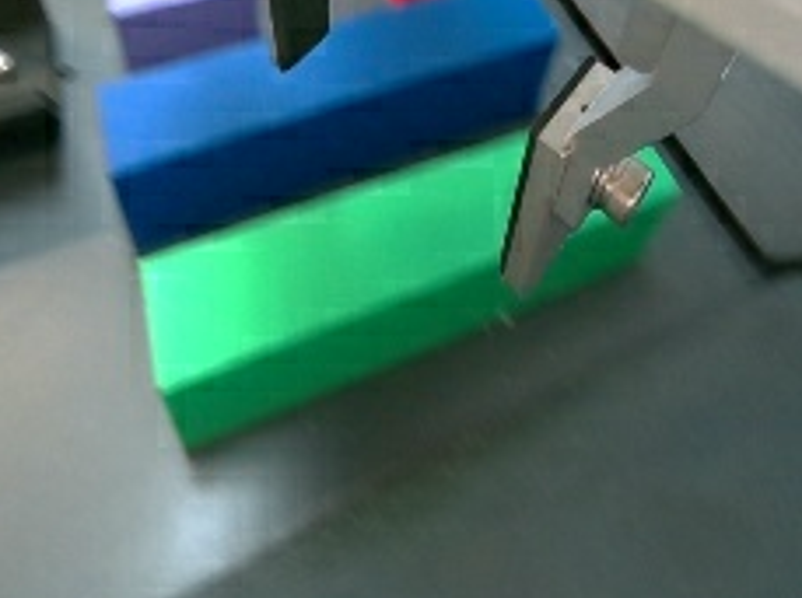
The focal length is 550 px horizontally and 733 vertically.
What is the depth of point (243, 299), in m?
0.178
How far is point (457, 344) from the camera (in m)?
0.218
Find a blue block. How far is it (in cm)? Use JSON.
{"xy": [201, 145], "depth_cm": 20.5}
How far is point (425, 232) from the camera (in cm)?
19.5
